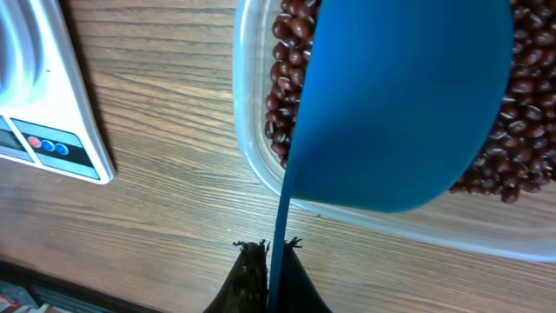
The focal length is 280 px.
Report the point-to-point distance between the surface at (x=551, y=120) and the surface at (x=145, y=115). (Unit: millimeters)
242 mm
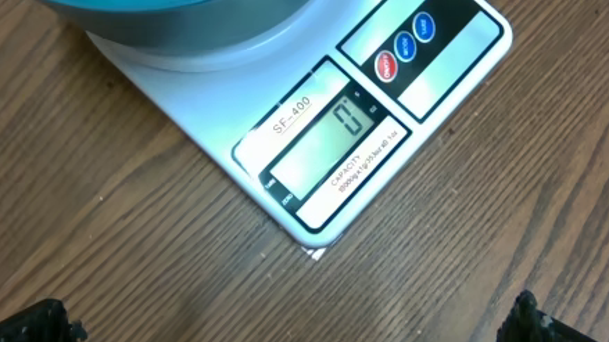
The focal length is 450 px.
Report the point-to-point distance between the surface at (x=267, y=308) and the surface at (x=419, y=265). (Unit: millimeters)
74 mm
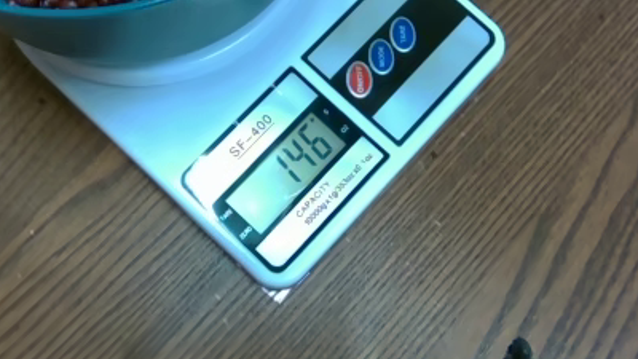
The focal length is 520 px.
Report the point-to-point distance between the surface at (x=335, y=118) and the surface at (x=407, y=166). (Unit: millimeters)
40 mm
